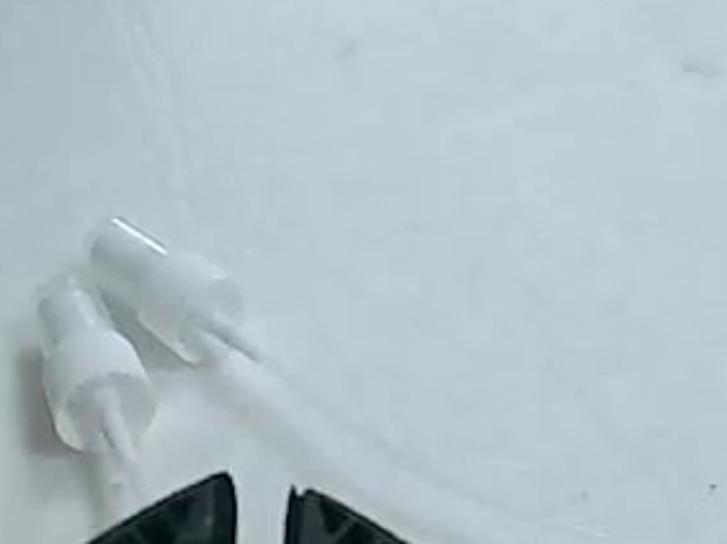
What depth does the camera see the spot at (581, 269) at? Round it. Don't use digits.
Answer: Thirty-four centimetres.
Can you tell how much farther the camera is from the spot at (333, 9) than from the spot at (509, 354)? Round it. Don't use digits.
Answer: Twelve centimetres.
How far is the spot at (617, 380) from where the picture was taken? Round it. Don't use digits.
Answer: Thirty-one centimetres.
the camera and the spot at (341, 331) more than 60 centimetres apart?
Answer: No.
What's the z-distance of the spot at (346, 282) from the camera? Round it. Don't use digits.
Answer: Thirty-four centimetres.
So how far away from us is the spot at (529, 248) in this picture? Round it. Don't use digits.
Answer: Thirty-five centimetres.
